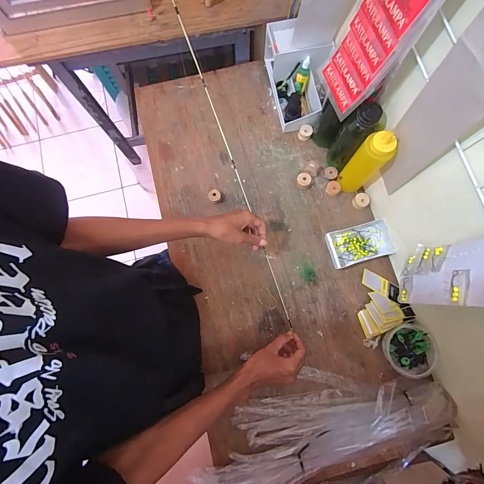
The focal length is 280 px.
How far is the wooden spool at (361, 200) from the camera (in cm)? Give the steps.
Opposite edges: (352, 200), (370, 200)
True span ≈ 4.3 cm
Span in pixels = 370 − 352 = 18 px
Distance = focal length × true span / span in pixels = 280 × 4.3 / 18 = 66.9 cm
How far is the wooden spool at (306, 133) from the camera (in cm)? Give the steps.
Opposite edges: (305, 124), (305, 141)
True span ≈ 4.3 cm
Span in pixels = 141 − 124 = 17 px
Distance = focal length × true span / span in pixels = 280 × 4.3 / 17 = 70.8 cm
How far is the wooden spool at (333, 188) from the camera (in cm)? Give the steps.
Opposite edges: (325, 188), (341, 188)
True span ≈ 3.9 cm
Span in pixels = 341 − 325 = 16 px
Distance = focal length × true span / span in pixels = 280 × 3.9 / 16 = 68.2 cm
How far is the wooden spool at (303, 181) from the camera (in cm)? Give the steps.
Opposite edges: (303, 172), (303, 188)
True span ≈ 4.1 cm
Span in pixels = 188 − 172 = 16 px
Distance = focal length × true span / span in pixels = 280 × 4.1 / 16 = 71.8 cm
